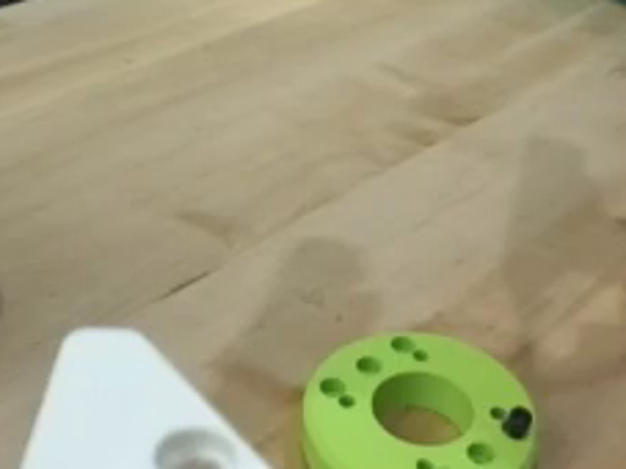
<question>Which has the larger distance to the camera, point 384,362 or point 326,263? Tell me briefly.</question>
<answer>Point 326,263 is deeper.</answer>
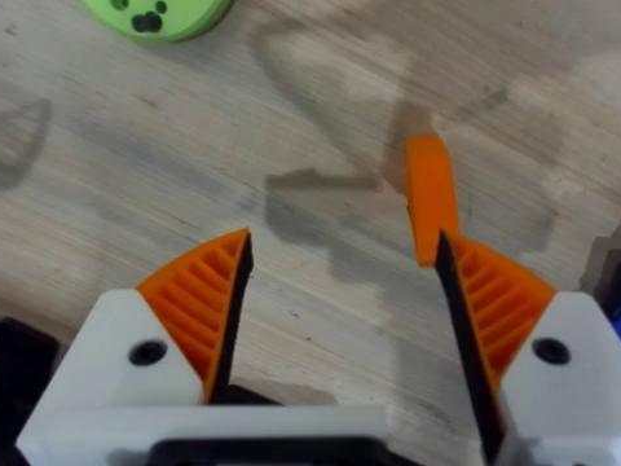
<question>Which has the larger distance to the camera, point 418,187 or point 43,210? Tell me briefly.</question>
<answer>Point 43,210 is deeper.</answer>
